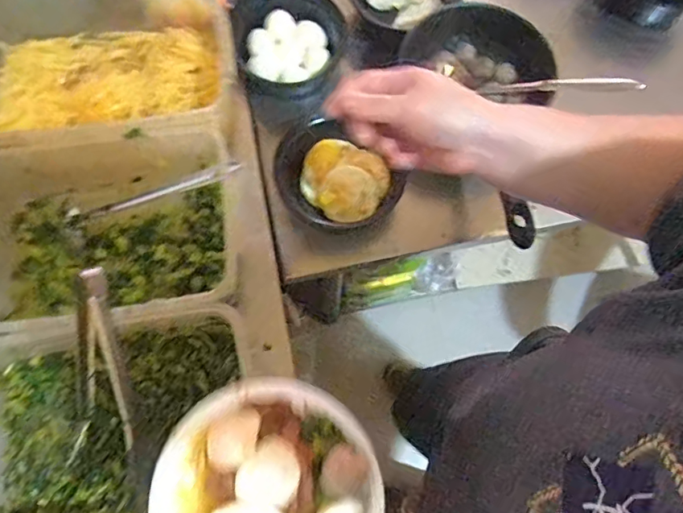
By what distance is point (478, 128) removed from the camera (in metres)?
0.399

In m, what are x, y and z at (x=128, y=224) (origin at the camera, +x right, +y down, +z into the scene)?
(-0.282, -0.041, 0.692)

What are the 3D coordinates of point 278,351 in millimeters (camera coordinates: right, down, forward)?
(-78, 119, 639)

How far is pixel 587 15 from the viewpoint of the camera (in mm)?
1099

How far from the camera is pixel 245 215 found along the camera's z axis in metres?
0.644

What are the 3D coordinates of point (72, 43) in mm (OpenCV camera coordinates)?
(-371, -291, 739)

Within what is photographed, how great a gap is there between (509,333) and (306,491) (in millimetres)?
1297

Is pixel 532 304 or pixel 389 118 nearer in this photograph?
pixel 389 118

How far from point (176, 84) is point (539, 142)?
0.505 meters

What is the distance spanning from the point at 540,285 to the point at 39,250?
1.211 meters

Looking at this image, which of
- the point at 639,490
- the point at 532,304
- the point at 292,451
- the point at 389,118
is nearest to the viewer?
the point at 639,490

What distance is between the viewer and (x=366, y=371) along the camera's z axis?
1.389 meters

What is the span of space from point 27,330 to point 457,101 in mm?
489

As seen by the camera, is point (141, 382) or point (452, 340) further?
point (452, 340)

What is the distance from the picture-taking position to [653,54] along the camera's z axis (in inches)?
39.23

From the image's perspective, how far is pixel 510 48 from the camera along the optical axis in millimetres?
798

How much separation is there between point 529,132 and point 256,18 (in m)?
0.559

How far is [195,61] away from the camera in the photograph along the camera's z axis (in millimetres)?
725

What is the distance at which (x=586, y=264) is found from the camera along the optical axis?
137.1 cm

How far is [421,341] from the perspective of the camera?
1.594 m

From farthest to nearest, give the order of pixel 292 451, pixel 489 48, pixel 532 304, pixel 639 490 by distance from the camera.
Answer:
pixel 532 304 > pixel 489 48 > pixel 292 451 > pixel 639 490

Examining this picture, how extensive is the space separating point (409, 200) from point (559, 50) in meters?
0.467

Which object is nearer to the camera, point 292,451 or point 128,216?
point 292,451
